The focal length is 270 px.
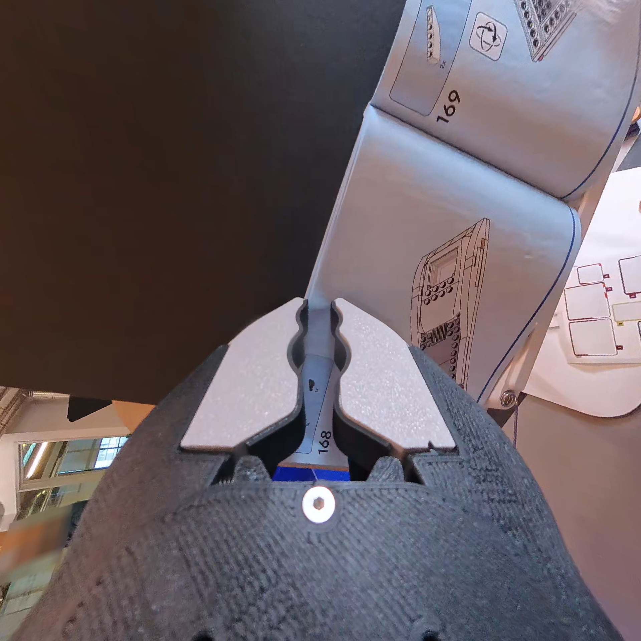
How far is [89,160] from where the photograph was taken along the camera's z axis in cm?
11.7

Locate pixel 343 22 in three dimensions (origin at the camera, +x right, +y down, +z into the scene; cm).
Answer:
(1.0, -13.0, 11.8)

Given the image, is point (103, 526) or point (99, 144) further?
point (99, 144)

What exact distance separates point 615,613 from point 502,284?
12.01 inches

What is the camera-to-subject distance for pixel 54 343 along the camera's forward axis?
5.00 inches

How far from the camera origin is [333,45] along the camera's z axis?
0.387ft

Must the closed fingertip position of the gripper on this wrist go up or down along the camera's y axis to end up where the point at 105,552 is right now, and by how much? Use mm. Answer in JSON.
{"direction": "down", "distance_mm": 49}

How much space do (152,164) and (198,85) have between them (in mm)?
38

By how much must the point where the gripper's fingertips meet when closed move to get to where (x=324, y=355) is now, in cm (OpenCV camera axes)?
(0.3, 2.8, 0.1)

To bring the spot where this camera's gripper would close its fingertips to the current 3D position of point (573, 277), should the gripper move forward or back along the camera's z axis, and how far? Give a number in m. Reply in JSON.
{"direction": "forward", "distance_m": 0.118}

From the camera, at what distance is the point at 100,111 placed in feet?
0.368

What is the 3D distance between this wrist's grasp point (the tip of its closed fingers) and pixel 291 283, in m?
0.019

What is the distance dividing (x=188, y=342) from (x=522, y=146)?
19.7 centimetres

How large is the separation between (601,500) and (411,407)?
0.999 ft

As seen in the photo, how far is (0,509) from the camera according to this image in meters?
3.722

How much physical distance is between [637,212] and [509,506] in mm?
334

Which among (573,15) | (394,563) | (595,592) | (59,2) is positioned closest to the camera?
(394,563)

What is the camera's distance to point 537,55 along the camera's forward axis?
0.407 ft

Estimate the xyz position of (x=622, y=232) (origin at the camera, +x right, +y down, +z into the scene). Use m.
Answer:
(0.275, -0.080, 0.245)

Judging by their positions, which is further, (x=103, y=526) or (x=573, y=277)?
(x=573, y=277)

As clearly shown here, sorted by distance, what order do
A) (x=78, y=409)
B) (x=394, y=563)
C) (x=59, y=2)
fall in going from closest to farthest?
(x=394, y=563) → (x=59, y=2) → (x=78, y=409)

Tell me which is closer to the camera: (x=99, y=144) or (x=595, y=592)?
(x=99, y=144)

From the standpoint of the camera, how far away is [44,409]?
3838 mm

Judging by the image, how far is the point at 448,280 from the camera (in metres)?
0.142

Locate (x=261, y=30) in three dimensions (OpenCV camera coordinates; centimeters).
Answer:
(-2.4, -11.9, 11.0)

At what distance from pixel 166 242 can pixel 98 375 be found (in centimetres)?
7.5

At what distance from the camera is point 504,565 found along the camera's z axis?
4.3cm
